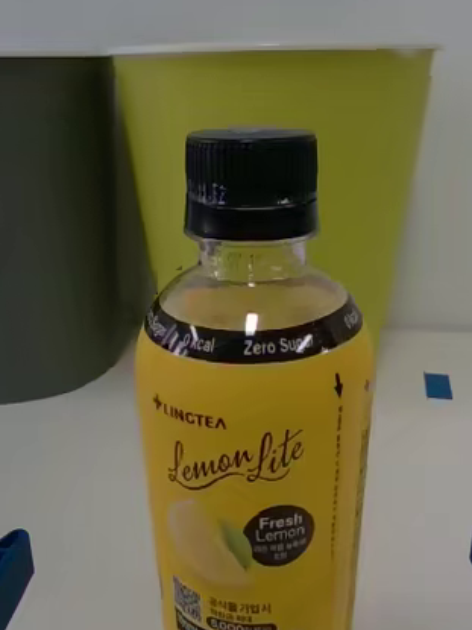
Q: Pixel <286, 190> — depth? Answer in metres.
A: It's about 0.13 m away.
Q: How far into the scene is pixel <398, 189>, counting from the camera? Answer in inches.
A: 14 in, roughly.
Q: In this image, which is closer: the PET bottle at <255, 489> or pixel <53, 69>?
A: Pretty sure it's the PET bottle at <255, 489>.
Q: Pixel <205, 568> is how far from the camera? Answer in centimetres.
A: That's 15 cm.
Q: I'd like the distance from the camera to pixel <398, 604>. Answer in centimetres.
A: Roughly 26 cm.
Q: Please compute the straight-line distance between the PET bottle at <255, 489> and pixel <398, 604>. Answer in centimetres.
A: Looks like 17 cm.
